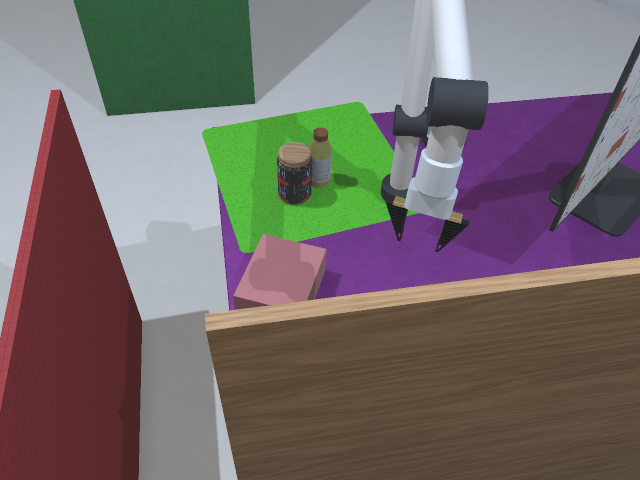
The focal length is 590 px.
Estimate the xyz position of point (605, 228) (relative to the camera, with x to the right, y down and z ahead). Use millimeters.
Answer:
(581, -23, 1209)

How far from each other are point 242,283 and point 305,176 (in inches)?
11.07

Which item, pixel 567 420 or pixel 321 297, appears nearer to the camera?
pixel 567 420

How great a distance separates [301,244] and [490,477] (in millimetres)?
536

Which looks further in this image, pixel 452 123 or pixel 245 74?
pixel 245 74

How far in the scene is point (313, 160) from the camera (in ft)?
4.02

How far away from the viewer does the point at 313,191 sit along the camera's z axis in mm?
1271

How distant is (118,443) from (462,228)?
1053mm

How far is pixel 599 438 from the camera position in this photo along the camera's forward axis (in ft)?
3.30

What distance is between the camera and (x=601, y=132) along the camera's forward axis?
894 mm

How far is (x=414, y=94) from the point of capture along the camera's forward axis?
42.18 inches

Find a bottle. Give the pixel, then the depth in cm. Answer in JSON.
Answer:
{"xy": [321, 158], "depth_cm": 121.6}

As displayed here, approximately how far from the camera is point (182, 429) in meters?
1.71

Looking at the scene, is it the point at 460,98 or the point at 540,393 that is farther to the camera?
the point at 540,393

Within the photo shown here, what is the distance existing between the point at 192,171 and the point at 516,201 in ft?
4.96

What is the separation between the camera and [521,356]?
28.40 inches

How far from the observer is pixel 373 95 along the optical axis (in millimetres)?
2820

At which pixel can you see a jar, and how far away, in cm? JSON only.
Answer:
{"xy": [294, 172], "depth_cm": 117.0}

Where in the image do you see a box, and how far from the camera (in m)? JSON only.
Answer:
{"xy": [280, 273], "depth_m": 1.041}

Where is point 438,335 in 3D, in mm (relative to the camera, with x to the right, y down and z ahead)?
(129, 104, 648)
